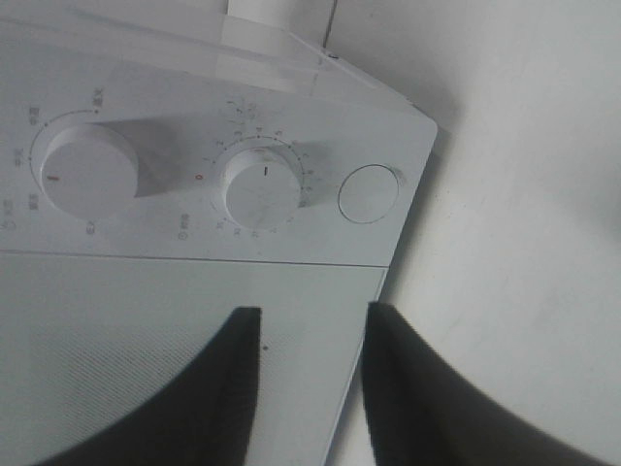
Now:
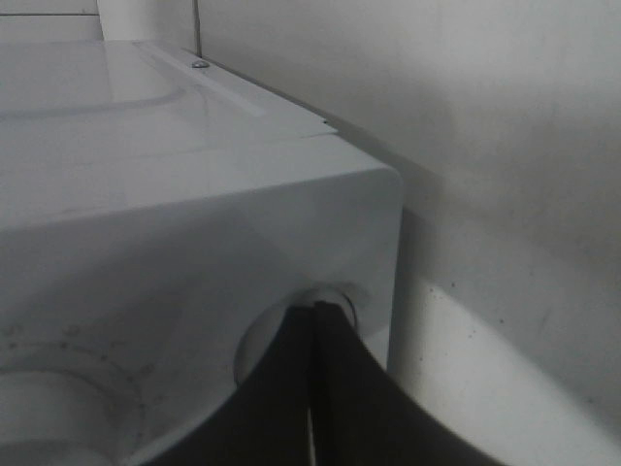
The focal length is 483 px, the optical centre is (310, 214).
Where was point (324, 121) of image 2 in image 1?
[407, 99]
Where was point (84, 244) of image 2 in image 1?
[311, 110]
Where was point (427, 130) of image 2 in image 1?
[456, 113]
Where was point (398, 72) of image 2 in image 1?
[450, 83]
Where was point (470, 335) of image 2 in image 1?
[449, 215]
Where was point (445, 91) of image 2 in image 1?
[469, 96]
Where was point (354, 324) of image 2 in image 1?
[396, 191]
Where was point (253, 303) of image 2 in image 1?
[358, 161]
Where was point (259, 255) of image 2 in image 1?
[367, 140]
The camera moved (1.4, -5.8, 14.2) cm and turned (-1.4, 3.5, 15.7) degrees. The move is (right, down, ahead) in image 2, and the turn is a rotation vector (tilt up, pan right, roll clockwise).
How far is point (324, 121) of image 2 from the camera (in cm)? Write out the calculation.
Same point in image 1: (407, 99)
Lens distortion: small
Without the rotation = (407, 99) rotated by (1.4, -3.5, -15.7) degrees = (341, 70)
Shift in y = 70 - 121 = -51 px
Pixels from centre = 70 - 214 = -144 px
Depth = (focal length · move down - pixels from centre · move ahead) / shift = (483 · (-5.8) - (-144) · 14.2) / (-51) = (-2801.4 - (-2044.8)) / (-51) = -756.6 / (-51) = 14.8 cm
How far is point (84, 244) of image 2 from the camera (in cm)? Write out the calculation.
Same point in image 1: (311, 110)
Lens distortion: small
Without the rotation = (311, 110) rotated by (1.4, -3.5, -15.7) degrees = (252, 105)
Shift in x = 252 - 84 = 168 px
Pixels from centre = 252 - 310 = -58 px
Depth = (focal length · move right - pixels from centre · move ahead) / shift = (483 · 1.4 - (-58) · 14.2) / 168 = (676.2 - (-823.6)) / 168 = 1499.8 / 168 = 8.9 cm
